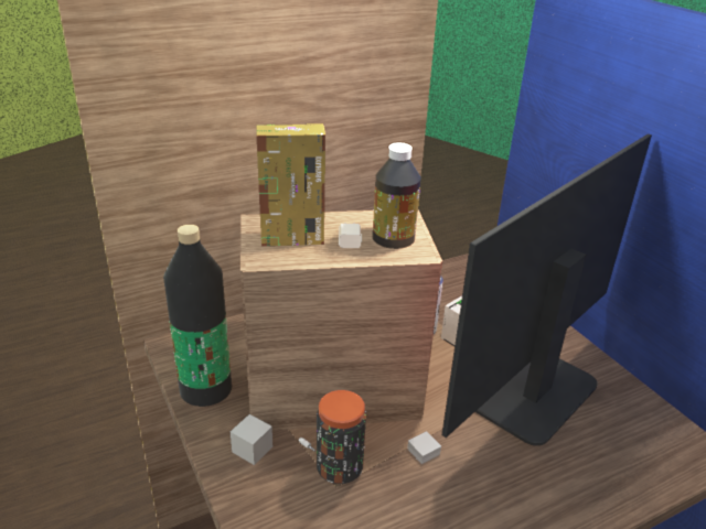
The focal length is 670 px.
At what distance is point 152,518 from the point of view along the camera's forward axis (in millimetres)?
1955

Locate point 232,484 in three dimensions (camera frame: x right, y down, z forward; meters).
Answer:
(-0.176, 0.321, 0.973)

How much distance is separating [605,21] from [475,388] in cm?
68.8

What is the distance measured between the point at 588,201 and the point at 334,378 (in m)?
0.47

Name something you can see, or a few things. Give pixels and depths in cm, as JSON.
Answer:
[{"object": "jar", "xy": [340, 436], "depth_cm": 92.0}, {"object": "bottle", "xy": [396, 200], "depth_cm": 92.0}, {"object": "block", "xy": [252, 439], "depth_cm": 99.0}, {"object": "box", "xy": [291, 183], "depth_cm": 90.7}]

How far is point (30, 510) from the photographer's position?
77.28 inches

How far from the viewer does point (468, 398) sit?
0.95 meters

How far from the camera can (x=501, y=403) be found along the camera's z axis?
1117 mm

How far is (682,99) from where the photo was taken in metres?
1.07

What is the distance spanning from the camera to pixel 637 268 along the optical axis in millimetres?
1225

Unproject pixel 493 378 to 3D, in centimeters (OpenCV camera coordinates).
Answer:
(21.1, 17.1, 100.0)

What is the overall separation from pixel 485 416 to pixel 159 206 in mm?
801

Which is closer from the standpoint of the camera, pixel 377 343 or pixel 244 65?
pixel 377 343

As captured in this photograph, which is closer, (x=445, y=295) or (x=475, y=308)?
(x=475, y=308)

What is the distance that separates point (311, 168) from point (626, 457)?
0.66 meters

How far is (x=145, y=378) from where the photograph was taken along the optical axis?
1.63m

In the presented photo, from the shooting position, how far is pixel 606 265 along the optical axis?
1203mm

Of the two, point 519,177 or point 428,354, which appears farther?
point 519,177
